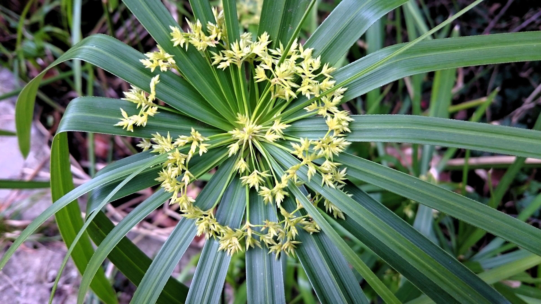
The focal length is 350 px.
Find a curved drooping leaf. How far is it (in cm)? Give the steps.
Pixel: (127, 71)
Endpoints: (28, 82), (229, 123)
Apparent span = √((229 − 28)² + (123 − 82)²) = 205 px
Physical span ≈ 8.7 cm
Distance = focal length × physical span / apparent span = 350 × 8.7 / 205 = 14.9 cm
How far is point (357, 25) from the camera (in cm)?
14.6
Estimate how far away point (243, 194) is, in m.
0.154
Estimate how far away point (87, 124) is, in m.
0.142
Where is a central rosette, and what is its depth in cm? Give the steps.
Pixel: (253, 132)
Endpoints: (214, 11), (290, 251)
Apparent span = √((290 − 214)² + (251 − 11)²) = 252 px
Physical span ≈ 10.3 cm
Distance = focal length × physical span / apparent span = 350 × 10.3 / 252 = 14.3 cm
